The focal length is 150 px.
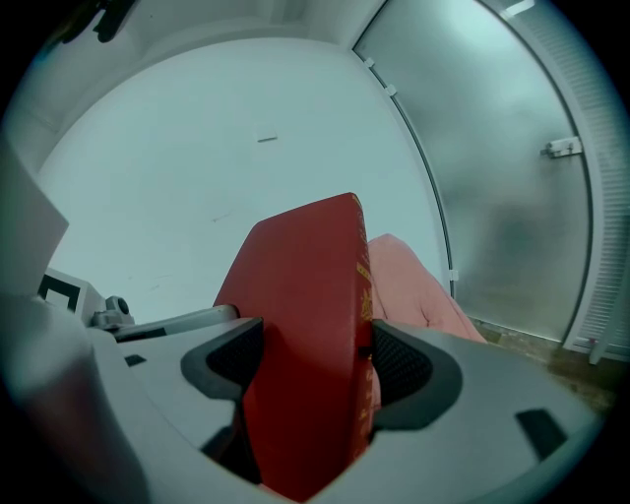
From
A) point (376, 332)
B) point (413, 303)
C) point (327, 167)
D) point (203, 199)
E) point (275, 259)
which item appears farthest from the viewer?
point (327, 167)

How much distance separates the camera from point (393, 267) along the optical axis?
1.396 feet

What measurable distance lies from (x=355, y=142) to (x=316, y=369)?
2.820 ft

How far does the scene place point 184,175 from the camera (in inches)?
17.35

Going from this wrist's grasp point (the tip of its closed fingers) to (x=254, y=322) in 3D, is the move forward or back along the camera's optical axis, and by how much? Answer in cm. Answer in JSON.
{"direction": "back", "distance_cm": 2.5}

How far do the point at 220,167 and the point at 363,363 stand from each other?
2.275 ft

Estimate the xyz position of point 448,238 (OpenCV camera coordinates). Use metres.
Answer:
(0.883, -0.065, 0.797)

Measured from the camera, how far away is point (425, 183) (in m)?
0.78

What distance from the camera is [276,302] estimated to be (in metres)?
0.10

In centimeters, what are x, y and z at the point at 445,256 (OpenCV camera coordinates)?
(88.7, 5.5, 82.8)

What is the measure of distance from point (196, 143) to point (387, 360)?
2.732 ft

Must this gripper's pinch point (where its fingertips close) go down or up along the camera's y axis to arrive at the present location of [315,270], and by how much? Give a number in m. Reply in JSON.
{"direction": "up", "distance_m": 0.037}

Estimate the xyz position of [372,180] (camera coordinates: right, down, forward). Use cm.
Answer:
(27.8, -33.4, 66.9)

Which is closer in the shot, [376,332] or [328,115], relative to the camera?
[376,332]

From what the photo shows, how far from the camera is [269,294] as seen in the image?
108 mm

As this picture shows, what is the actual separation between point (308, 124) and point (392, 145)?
19.83 inches

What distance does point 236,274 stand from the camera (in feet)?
0.44

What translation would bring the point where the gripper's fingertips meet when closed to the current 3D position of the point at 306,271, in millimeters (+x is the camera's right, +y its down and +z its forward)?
(0, -36, 1)

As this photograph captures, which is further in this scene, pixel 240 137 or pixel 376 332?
pixel 240 137

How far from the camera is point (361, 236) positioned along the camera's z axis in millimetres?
114

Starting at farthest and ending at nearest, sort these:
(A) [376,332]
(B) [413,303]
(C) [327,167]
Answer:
1. (C) [327,167]
2. (B) [413,303]
3. (A) [376,332]

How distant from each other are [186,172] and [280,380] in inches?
28.70

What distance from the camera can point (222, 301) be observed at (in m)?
0.12

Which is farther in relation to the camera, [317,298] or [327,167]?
[327,167]

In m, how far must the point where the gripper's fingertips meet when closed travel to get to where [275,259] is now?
0.06

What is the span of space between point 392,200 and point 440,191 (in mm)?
414

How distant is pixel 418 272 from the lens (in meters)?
0.37
